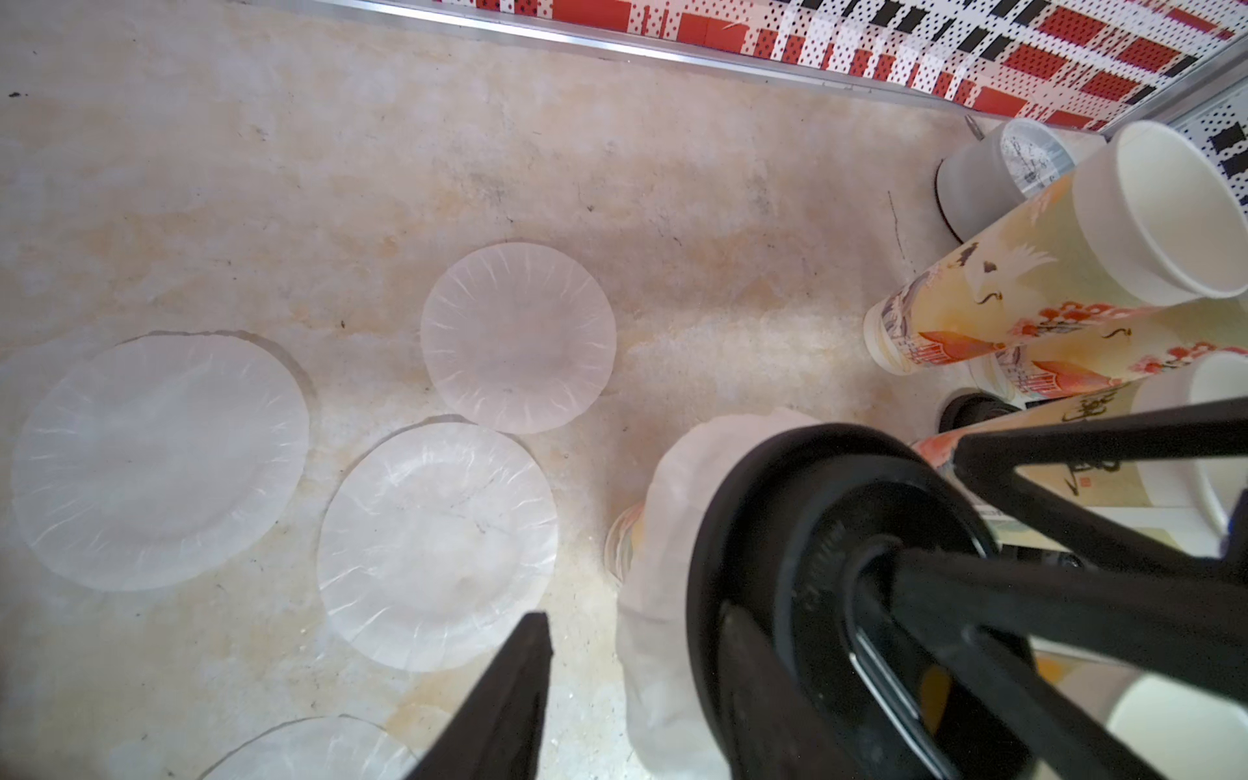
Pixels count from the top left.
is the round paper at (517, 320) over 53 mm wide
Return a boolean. True
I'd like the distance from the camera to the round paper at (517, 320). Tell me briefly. 279 mm or so.
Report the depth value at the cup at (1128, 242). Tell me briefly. 196 mm, roughly.
